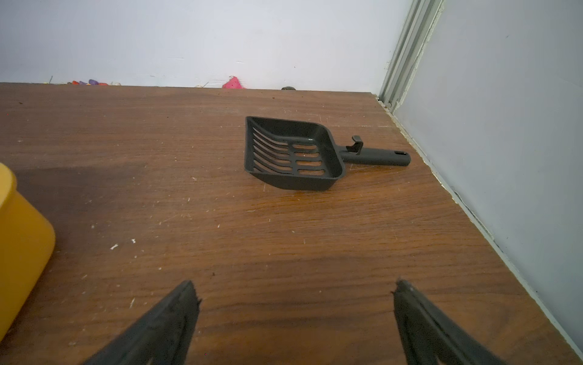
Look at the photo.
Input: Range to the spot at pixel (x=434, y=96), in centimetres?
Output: Approximately 38.0 centimetres.
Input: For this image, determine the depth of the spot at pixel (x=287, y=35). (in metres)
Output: 0.388 metres.
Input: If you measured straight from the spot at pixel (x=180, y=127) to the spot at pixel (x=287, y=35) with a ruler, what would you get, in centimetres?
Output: About 25.5 centimetres, straight-line.
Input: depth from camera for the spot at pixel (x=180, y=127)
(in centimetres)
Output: About 30.1 centimetres.
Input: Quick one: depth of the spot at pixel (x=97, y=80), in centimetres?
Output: It's roughly 39.0 centimetres from the lens.
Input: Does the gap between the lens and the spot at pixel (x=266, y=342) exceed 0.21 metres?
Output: no
